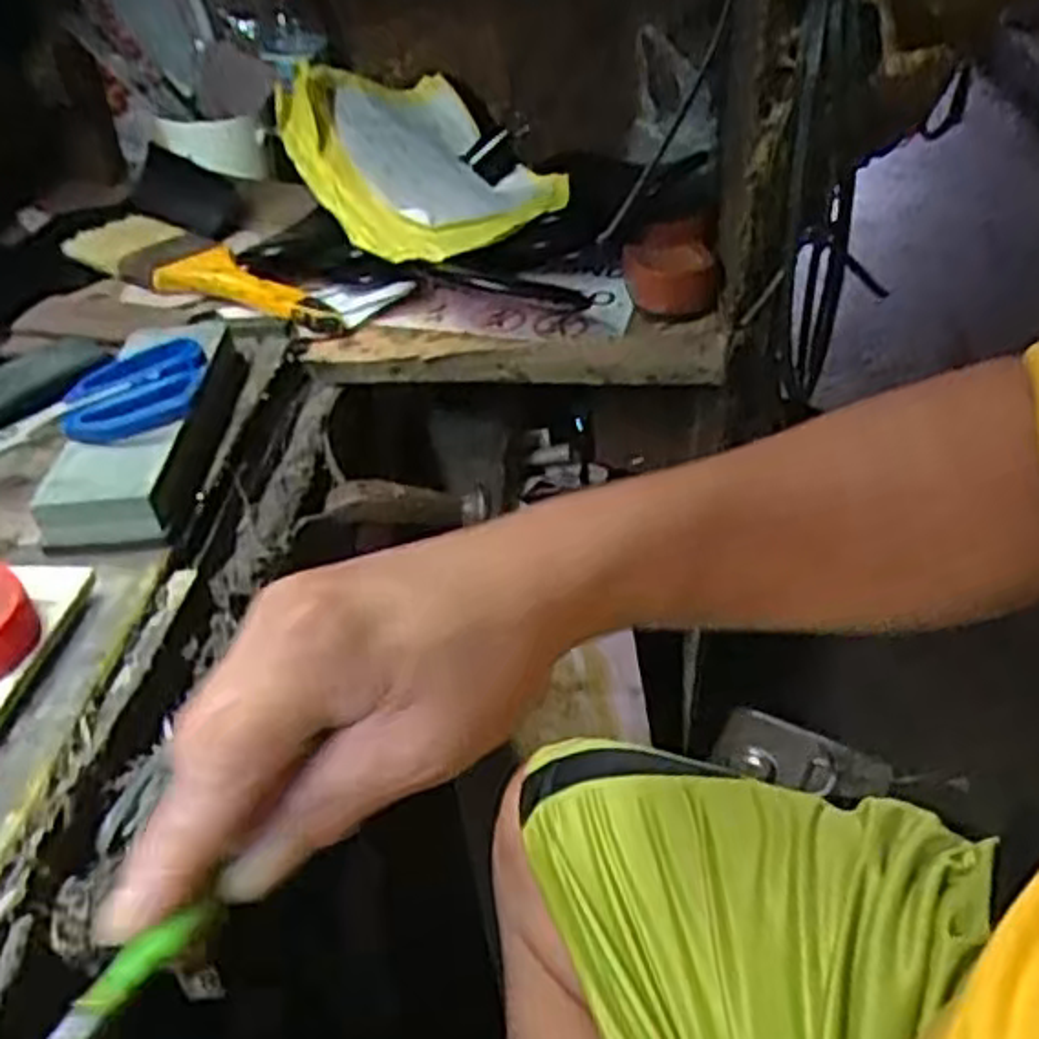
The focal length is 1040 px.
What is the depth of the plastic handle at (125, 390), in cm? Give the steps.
Edges: (61, 419), (205, 371)
Physical size ≈ 8.3 cm
Size in pixels = √((205 - 61)² + (419 - 371)²) = 152 px
Distance = focal length × physical size / size in pixels = 1040 × 8.3 / 152 = 56.8 cm
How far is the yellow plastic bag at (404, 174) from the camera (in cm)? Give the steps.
Edges: (297, 67), (507, 235)
Physical size ≈ 20.6 cm
Size in pixels = √((507 - 297)² + (235 - 67)²) = 269 px
Distance = focal length × physical size / size in pixels = 1040 × 20.6 / 269 = 79.6 cm
